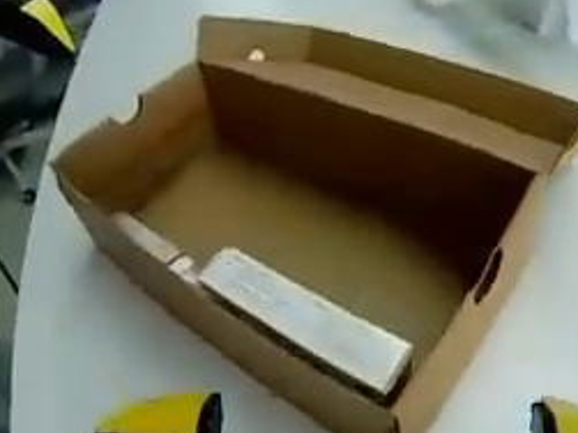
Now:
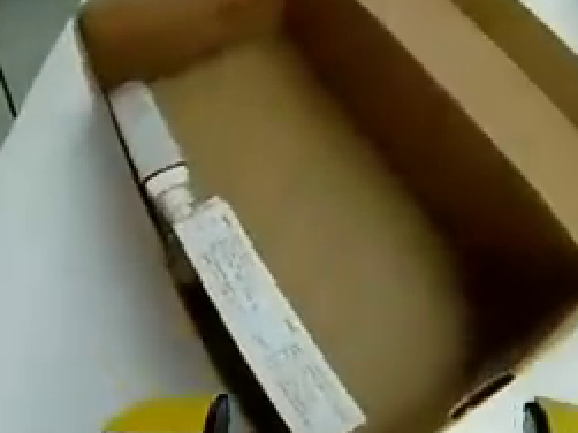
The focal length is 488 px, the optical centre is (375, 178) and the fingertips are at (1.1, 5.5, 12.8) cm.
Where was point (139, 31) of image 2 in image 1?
[112, 168]
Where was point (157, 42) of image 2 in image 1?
[128, 175]
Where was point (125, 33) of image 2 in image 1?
[102, 173]
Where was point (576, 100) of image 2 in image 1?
[475, 95]
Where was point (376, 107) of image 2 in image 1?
[319, 159]
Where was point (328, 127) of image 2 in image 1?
[287, 195]
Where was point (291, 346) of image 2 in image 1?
[327, 318]
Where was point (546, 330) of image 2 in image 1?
[512, 222]
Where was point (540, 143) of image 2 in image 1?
[451, 123]
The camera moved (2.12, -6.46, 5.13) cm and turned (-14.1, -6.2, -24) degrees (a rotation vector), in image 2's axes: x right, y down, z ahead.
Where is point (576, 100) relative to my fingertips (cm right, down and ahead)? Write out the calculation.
Match in image 1: (475, 95)
Lens distortion: significant, but it mostly cancels in the depth
Corrected for the turn = (475, 95) rotated by (14.1, 6.2, 24) degrees = (593, 28)
Shift in y = 28 - 100 = -72 px
Pixels from centre = 28 - 178 = -150 px
Depth = (focal length * move down - pixels from centre * move ahead) / shift = (488 * (-6.46) - (-150) * 5.13) / (-72) = (-3152.48 - (-769.5)) / (-72) = -2382.98 / (-72) = 33.1 cm
Right of the camera ≈ 14.7 cm
Down from the camera ≈ -5.7 cm
Offset = (right, down, depth) - fingertips = (14.7, -5.7, 33.1) - (1.1, 5.5, 12.8) = (13.6, -11.2, 20.3) cm
Would the fingertips close on that exact spot? no
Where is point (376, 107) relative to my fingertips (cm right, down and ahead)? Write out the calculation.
Match in image 1: (319, 159)
Lens distortion: small
Corrected for the turn = (319, 159) rotated by (14.1, 6.2, 24) degrees = (408, 28)
Shift in y = 28 - 107 = -79 px
Pixels from centre = 28 - 178 = -150 px
Depth = (focal length * move down - pixels from centre * move ahead) / shift = (488 * (-6.46) - (-150) * 5.13) / (-79) = (-3152.48 - (-769.5)) / (-79) = -2382.98 / (-79) = 30.2 cm
Right of the camera = (x - centre x) * depth / focal length = (376 - 375) * 30.2 / 488 = 0.1 cm
Down from the camera = (y - centre y) * depth / focal length = (107 - 178) * 30.2 / 488 = -4.4 cm
Offset = (right, down, depth) - fingertips = (0.1, -4.4, 30.2) - (1.1, 5.5, 12.8) = (-1.0, -9.9, 17.4) cm
Would the fingertips close on that exact spot? no
